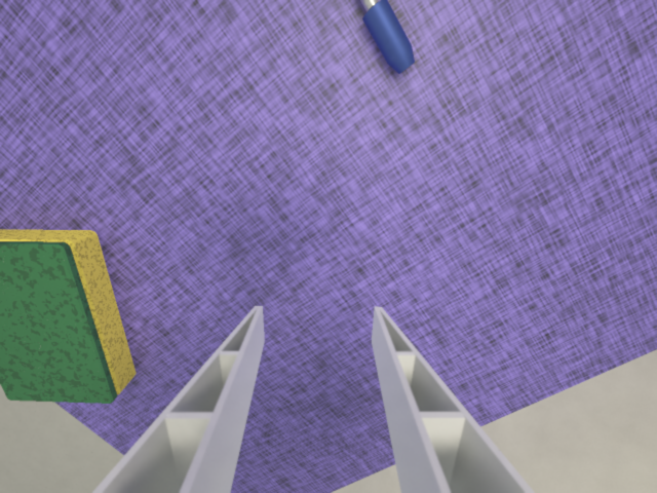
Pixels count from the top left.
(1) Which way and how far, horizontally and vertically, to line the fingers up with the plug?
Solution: 32 millimetres to the right and 109 millimetres up
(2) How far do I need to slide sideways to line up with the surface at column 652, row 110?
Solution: 168 millimetres to the right
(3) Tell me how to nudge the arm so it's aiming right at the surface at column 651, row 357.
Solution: 371 millimetres to the right and 174 millimetres down
